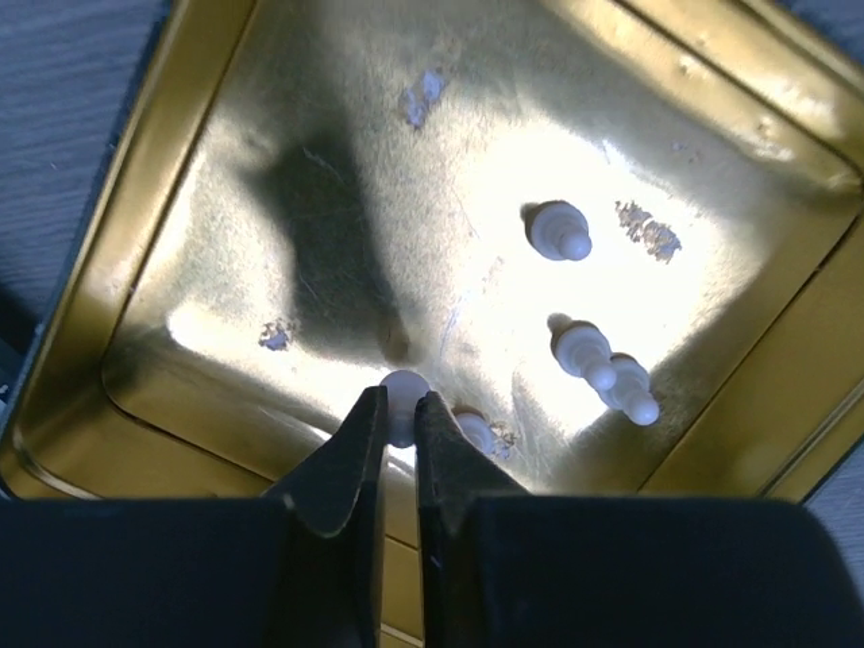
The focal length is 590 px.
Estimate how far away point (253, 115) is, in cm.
15.3
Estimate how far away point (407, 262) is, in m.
0.166
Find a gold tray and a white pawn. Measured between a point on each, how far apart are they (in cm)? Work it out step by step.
Gold tray: pixel (357, 131), depth ~ 15.5 cm
White pawn: pixel (583, 351), depth ~ 16.8 cm
Offset across the image ~ 8.7 cm
Depth offset = 16.8 - 15.5 = 1.3 cm
Distance = sqrt(offset across the image**2 + depth offset**2) = sqrt(8.7**2 + 1.3**2) = 8.8 cm
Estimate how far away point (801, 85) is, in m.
0.132
